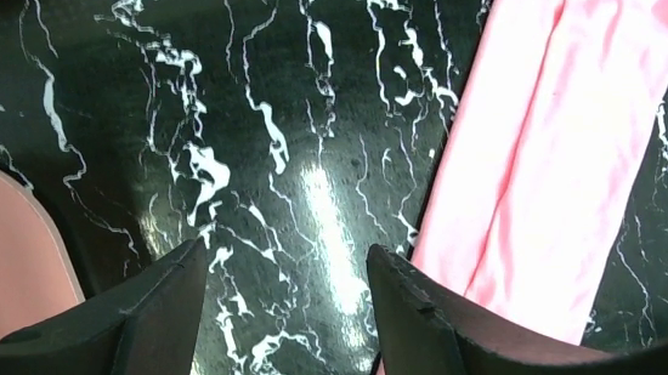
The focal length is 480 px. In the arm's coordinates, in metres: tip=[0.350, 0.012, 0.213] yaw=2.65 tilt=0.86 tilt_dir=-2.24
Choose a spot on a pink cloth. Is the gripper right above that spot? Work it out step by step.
Pink cloth: pixel (578, 57)
Spot straight below the gripper: (235, 215)
Error right in the image ≈ 0.276 m
Error up in the image ≈ 0.130 m
Image right, in the arm's axes = (cos(yaw), sin(yaw)) = (cos(2.65), sin(2.65)) = (-0.882, 0.472)
Image up, in the arm's axes = (-sin(yaw), cos(yaw)) = (-0.472, -0.882)
Move = error right · image right + error up · image up = 0.276 · (-0.882, 0.472) + 0.130 · (-0.472, -0.882) = (-0.305, 0.016) m
Target = tip + move = (0.350, 0.012) + (-0.305, 0.016) = (0.045, 0.028) m
Length of the move = √((-0.305)² + 0.016²) = 0.305 m
Lined up (within 0.02 m)? 0.305 ≥ 0.02, so no
